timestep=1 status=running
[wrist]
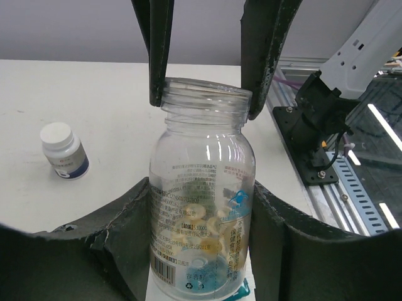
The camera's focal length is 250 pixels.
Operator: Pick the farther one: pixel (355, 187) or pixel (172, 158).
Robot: pixel (355, 187)
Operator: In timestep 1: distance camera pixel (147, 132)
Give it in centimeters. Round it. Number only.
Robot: 46
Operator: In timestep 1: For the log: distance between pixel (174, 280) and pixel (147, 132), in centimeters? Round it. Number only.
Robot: 38
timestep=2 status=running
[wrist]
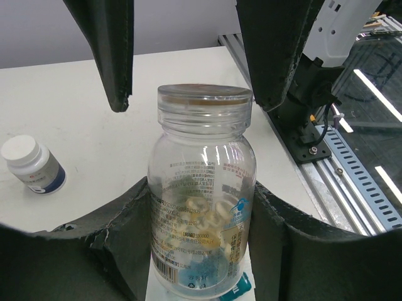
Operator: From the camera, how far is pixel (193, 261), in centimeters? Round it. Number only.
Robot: 11
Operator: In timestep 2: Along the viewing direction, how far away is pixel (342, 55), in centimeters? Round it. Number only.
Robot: 33
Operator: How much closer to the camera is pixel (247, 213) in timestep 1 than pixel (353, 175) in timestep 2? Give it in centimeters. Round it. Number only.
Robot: 30
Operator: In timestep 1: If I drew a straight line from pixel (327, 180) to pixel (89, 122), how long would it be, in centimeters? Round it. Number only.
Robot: 45
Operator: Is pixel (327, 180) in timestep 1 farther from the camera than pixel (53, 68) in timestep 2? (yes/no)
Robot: No
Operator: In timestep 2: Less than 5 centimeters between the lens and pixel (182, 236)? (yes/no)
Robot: No
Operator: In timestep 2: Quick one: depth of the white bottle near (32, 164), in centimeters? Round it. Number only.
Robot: 31
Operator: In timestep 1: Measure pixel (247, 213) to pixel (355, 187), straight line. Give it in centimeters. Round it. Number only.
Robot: 43
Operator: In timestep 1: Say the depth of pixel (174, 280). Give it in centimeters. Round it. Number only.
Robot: 11
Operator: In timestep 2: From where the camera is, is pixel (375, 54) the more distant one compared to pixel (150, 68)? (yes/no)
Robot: Yes
